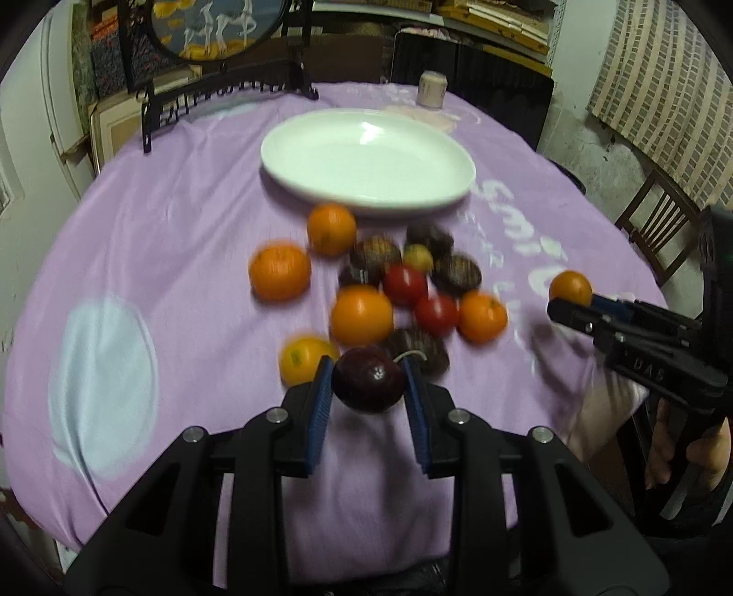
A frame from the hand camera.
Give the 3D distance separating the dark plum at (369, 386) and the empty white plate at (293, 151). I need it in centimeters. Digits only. 31.6
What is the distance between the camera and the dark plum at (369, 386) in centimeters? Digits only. 10.2
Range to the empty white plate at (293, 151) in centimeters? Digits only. 31.8
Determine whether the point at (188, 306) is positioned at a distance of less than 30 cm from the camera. yes
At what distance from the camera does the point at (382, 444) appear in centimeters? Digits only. 14.3
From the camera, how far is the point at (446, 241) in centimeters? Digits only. 22.5
